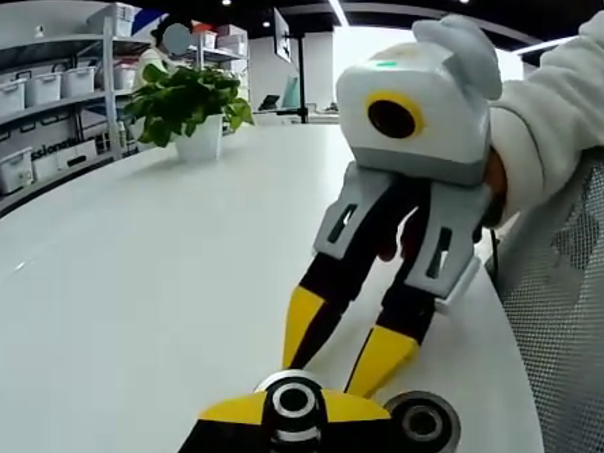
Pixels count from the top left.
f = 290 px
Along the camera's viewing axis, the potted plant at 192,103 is 26.3 in out.
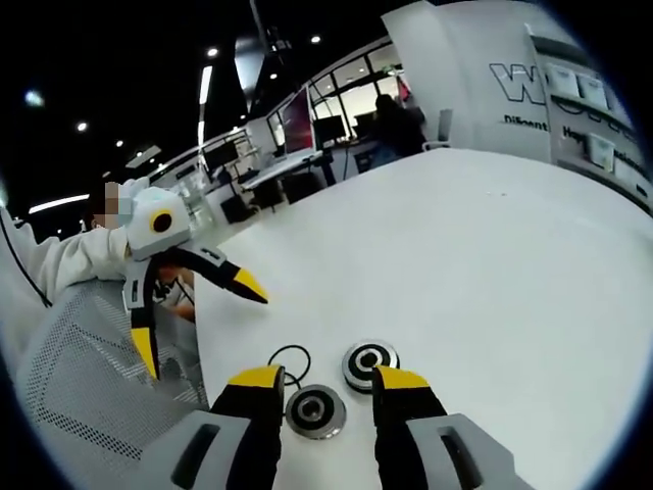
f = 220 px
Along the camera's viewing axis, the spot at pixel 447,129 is 60.8 in out.
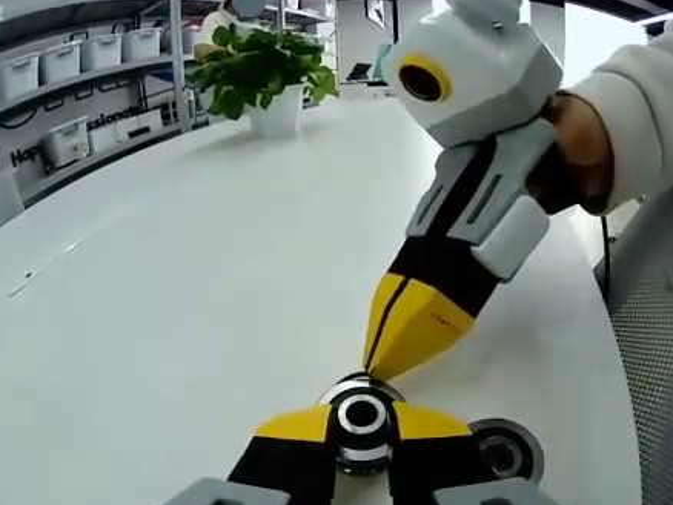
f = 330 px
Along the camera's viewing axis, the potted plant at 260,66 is 25.6 in out.
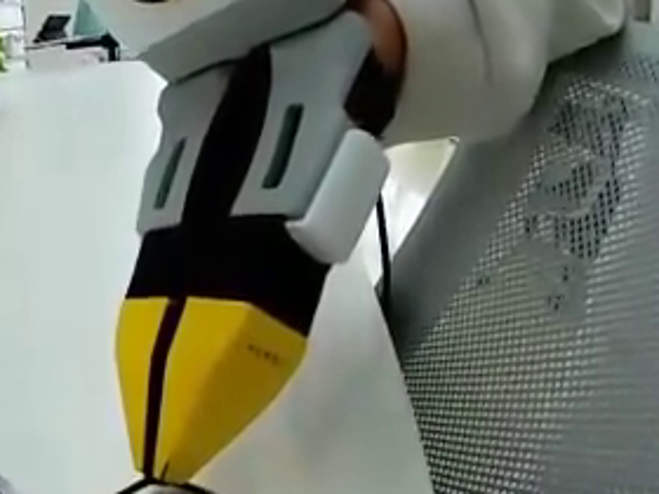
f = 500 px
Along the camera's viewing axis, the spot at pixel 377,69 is 5.3 in out.
